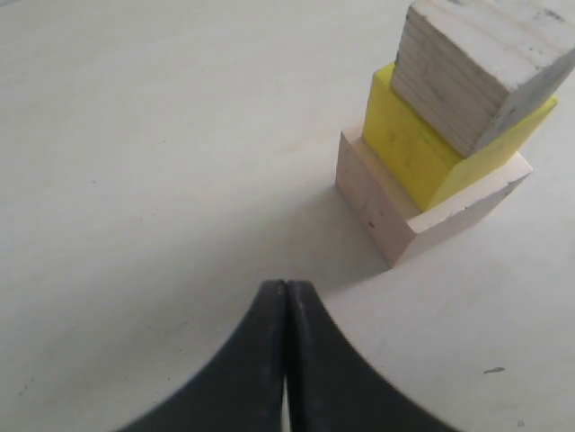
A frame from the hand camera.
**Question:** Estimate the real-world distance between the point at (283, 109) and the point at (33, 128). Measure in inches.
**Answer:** 8.1 inches

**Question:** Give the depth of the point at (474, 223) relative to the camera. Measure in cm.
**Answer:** About 31.8 centimeters.

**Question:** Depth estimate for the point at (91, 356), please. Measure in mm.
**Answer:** It's roughly 297 millimeters from the lens.

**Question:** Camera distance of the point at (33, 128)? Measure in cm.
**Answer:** Somewhere near 36.9 centimeters.

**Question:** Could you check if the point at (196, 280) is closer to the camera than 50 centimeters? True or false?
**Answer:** True.

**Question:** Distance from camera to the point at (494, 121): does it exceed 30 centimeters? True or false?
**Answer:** False.

